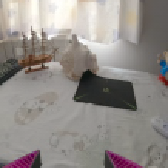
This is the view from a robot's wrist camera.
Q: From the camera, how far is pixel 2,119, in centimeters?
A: 39.1 cm.
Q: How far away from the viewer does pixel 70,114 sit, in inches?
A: 17.4 in.
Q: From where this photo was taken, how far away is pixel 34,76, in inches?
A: 25.2 in.
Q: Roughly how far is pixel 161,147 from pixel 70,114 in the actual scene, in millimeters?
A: 326 mm.
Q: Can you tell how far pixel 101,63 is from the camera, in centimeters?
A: 104.7 cm.
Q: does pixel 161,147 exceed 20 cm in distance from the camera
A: Yes.
